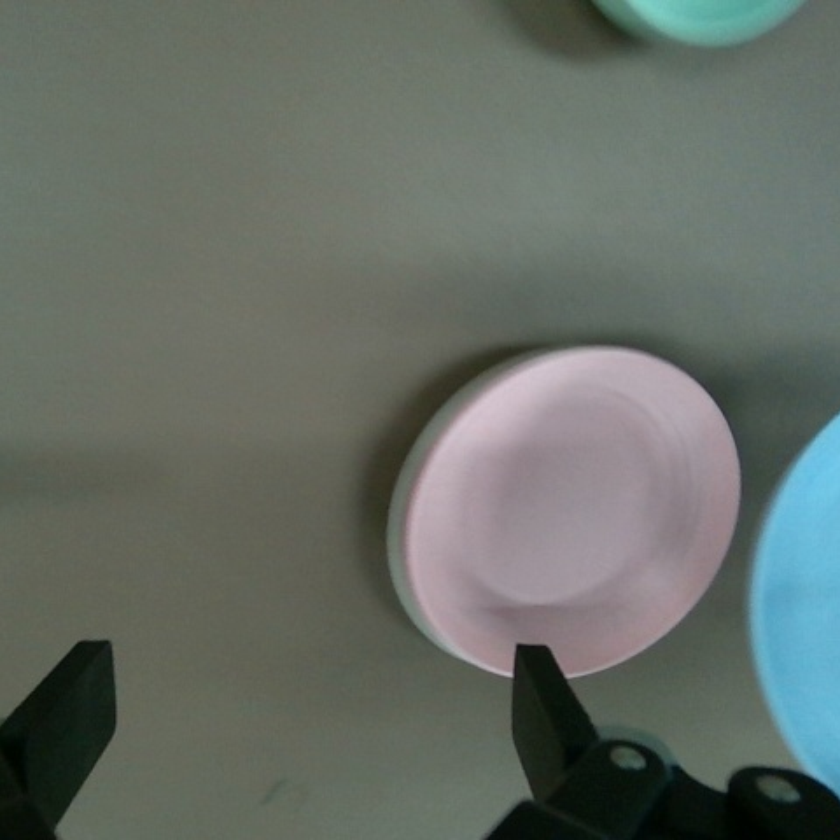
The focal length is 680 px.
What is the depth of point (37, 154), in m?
0.297
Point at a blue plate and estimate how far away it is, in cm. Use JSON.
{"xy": [830, 587], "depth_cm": 40.1}
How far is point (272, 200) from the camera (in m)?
0.324
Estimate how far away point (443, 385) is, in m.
0.370
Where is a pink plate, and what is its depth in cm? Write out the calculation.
Pixel: (566, 508)
Edge pixels: (391, 511), (735, 511)
Size in the image = 735 - 391 = 344 px
Physical size ≈ 20.1 cm
Distance = focal length × physical size / size in the image = 680 × 20.1 / 344 = 39.7 cm
